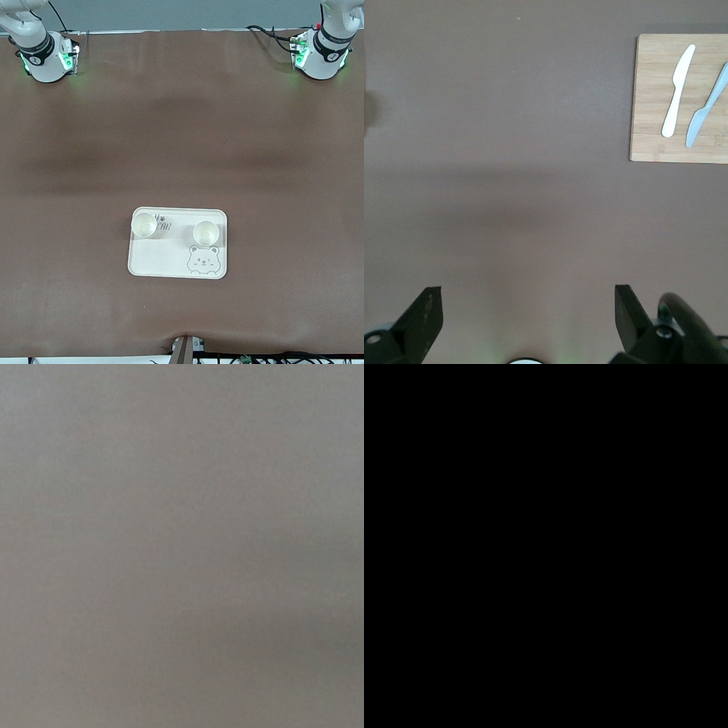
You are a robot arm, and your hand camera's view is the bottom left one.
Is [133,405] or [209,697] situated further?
[209,697]

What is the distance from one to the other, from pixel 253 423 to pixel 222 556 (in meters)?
0.131

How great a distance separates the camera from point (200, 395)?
63.0 cm

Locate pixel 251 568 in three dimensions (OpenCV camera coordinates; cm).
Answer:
(6.7, 2.1, 65.6)

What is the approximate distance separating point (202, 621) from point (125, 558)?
9.8cm

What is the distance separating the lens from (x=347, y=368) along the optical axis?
2.086ft

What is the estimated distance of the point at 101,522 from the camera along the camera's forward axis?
64.0 centimetres

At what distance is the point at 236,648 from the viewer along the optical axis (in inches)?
26.20

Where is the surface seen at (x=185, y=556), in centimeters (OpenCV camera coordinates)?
(0.2, 1.0, 65.0)

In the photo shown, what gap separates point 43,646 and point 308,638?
0.857 ft

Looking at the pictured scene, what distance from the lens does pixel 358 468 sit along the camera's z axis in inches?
25.57

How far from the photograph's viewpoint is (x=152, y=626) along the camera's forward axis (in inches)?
25.87

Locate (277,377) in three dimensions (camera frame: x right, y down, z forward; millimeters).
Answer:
(89, -160, 633)

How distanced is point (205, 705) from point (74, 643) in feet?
0.475

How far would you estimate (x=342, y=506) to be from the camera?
2.144 ft

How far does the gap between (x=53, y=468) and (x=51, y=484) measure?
1.5 centimetres

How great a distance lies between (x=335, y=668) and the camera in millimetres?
675

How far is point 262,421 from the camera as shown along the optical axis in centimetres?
63.7

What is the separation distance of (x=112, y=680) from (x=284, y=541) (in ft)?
0.718
